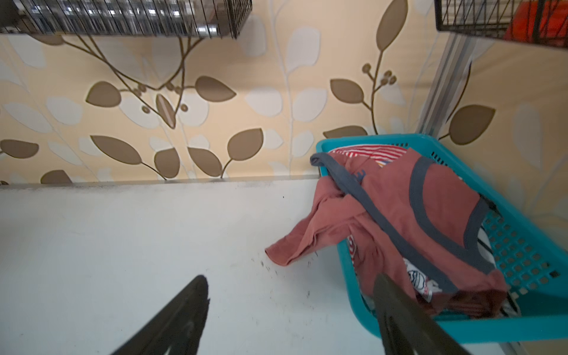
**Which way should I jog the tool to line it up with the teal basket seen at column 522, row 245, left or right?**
right

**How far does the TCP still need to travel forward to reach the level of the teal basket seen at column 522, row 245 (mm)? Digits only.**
132

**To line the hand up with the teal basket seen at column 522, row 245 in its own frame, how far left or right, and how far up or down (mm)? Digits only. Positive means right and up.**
[304, -105]

